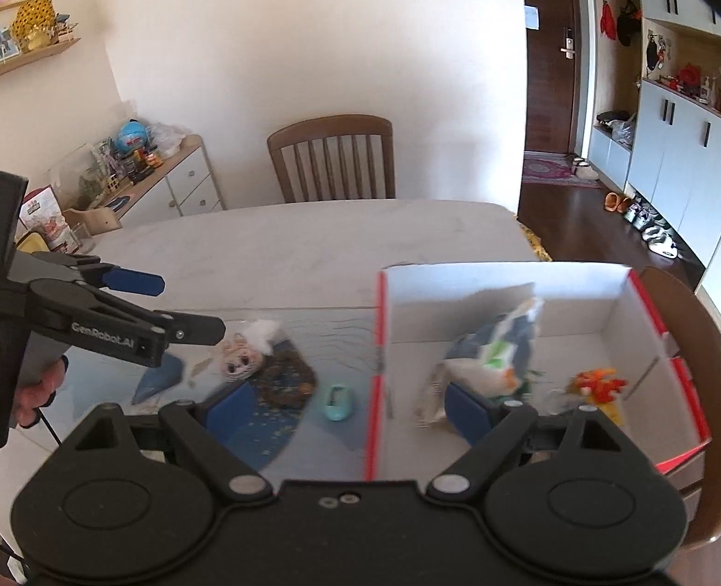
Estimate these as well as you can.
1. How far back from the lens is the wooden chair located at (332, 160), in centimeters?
Looks like 122.6 centimeters.
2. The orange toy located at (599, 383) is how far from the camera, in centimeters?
The camera is 26.6 centimeters from the orange toy located at (599, 383).
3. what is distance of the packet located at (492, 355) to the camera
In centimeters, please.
I'd say 25.6 centimeters.
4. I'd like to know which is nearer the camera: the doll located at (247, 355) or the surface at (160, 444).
It's the surface at (160, 444).
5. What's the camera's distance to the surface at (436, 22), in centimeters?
The surface at (436, 22) sits about 88.1 centimeters away.
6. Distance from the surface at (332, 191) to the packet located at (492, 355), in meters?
Around 1.153 meters.
